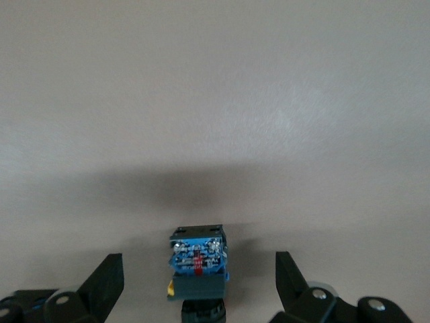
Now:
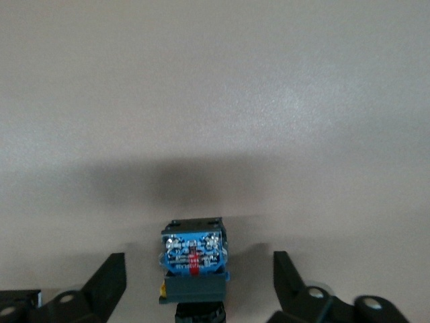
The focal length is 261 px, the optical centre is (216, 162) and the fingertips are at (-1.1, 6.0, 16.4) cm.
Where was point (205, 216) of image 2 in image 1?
[208, 223]
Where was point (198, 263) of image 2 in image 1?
[202, 265]
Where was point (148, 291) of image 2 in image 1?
[157, 289]
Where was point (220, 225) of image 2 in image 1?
[220, 232]
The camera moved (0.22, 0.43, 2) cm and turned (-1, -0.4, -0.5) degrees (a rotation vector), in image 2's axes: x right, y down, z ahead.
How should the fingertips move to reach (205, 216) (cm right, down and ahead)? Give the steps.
In image 1: (208, 223)
Lens distortion: small
Without the rotation = (208, 223) rotated by (1, 0.4, 0.5) degrees = (209, 218)
Disparity in x = 209 - 205 = 4 px, too small to triangulate
Depth ~ 16.2 cm
Right of the camera = (x - centre x) * depth / focal length = (205 - 216) * 16.2 / 261 = -0.7 cm
Down from the camera = (y - centre y) * depth / focal length = (216 - 162) * 16.2 / 261 = 3.4 cm
From the fingertips = (right, down, depth) - fingertips = (-0.7, 3.4, 16.2) - (-1.1, 6.0, 16.4) = (0.4, -2.6, -0.2) cm
Between the fingers? no
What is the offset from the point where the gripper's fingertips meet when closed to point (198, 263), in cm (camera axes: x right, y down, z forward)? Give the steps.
In image 1: (202, 265)
Lens distortion: small
Without the rotation = (202, 265) rotated by (1, 0.4, 0.5) degrees = (203, 260)
Disparity in x = 203 - 198 = 5 px, too small to triangulate
Depth ~ 13.9 cm
Right of the camera = (x - centre x) * depth / focal length = (198 - 216) * 13.9 / 261 = -1.0 cm
Down from the camera = (y - centre y) * depth / focal length = (263 - 162) * 13.9 / 261 = 5.4 cm
From the fingertips = (right, down, depth) - fingertips = (-1.0, 5.4, 13.9) - (-1.1, 6.0, 16.4) = (0.1, -0.6, -2.5) cm
Between the fingers? yes
